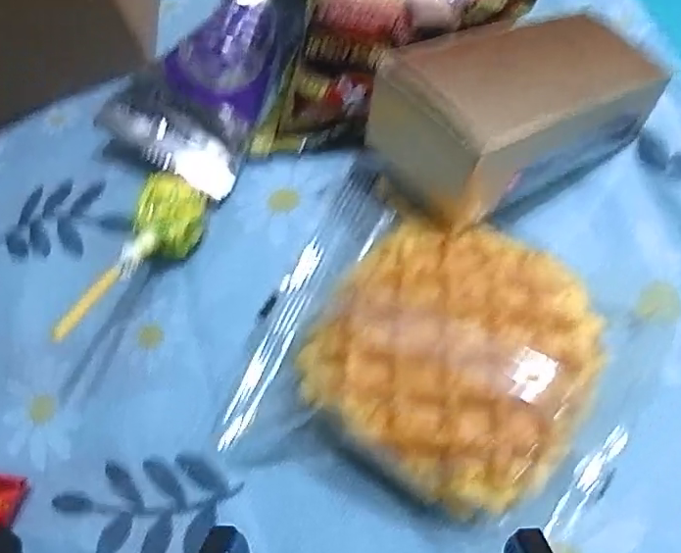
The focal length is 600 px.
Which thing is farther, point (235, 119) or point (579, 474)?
point (235, 119)

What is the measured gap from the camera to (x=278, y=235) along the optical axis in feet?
0.685

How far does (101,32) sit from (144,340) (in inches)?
5.47

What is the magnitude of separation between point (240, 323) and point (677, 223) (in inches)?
6.10

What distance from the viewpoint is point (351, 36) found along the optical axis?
19.1cm

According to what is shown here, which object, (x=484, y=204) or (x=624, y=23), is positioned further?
(x=624, y=23)

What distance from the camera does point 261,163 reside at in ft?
0.737

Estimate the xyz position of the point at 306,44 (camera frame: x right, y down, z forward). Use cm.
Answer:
(-1.3, -8.2, 20.3)

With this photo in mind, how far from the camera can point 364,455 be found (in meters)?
0.172

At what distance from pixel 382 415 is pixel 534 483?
1.72 inches

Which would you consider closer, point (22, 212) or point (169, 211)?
point (169, 211)

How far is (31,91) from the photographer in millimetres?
249

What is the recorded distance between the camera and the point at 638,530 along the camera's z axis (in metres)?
0.148

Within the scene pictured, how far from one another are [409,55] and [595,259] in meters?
0.089

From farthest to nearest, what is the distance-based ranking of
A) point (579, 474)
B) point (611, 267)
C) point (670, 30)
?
point (670, 30) → point (611, 267) → point (579, 474)

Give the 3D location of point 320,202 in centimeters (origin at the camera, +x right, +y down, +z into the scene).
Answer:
(-0.7, -2.6, 21.3)

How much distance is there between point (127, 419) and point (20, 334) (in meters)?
0.062

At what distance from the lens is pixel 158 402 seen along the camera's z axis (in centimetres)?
18.7

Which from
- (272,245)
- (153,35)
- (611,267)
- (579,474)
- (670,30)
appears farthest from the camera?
(153,35)

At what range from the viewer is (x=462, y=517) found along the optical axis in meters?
0.159

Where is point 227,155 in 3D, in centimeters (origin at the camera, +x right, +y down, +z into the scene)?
(-4.1, -4.5, 21.6)

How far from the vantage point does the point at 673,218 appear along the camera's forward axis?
0.191 metres
